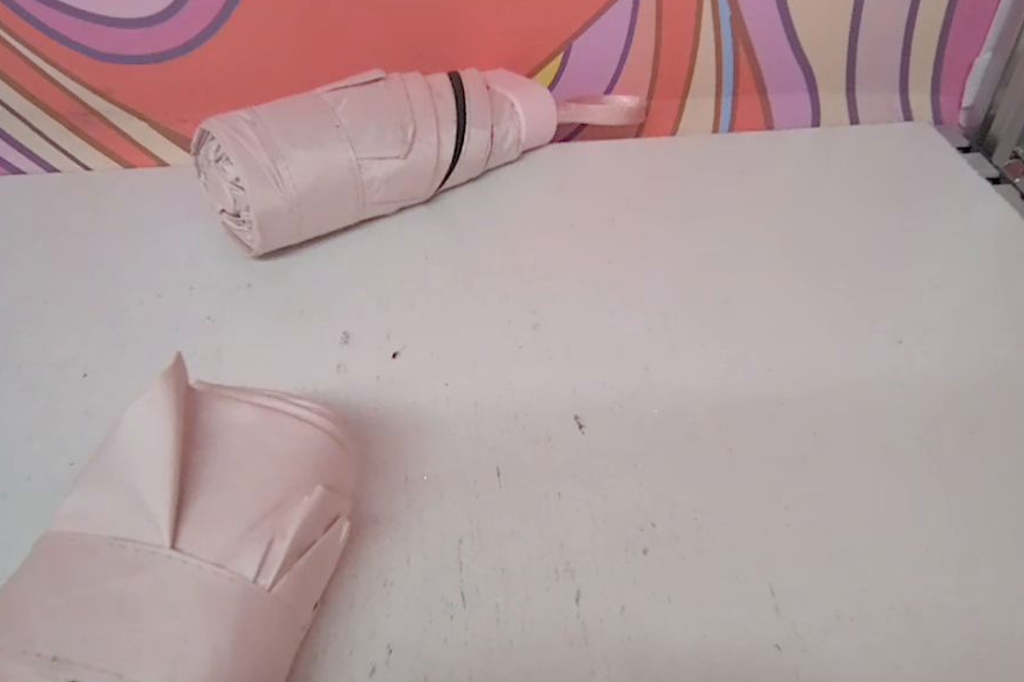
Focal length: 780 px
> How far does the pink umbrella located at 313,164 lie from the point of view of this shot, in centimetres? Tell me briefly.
In this image, the depth of the pink umbrella located at 313,164 is roughly 30.6 centimetres.
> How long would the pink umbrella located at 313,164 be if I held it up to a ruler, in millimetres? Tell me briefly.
End to end, the pink umbrella located at 313,164 spans about 164 millimetres.
